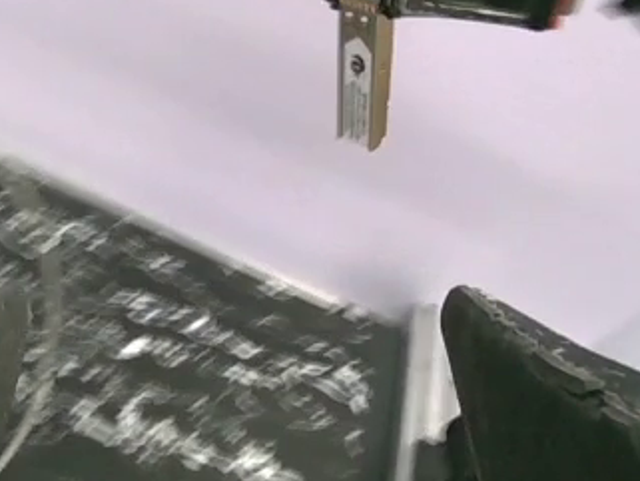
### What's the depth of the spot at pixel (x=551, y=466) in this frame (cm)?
10.5 cm

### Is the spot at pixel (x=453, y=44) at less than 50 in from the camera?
yes

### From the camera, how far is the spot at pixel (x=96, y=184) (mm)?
886 mm

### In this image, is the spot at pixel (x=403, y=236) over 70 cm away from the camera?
yes

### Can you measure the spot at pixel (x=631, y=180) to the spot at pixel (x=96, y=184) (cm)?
58.3 cm

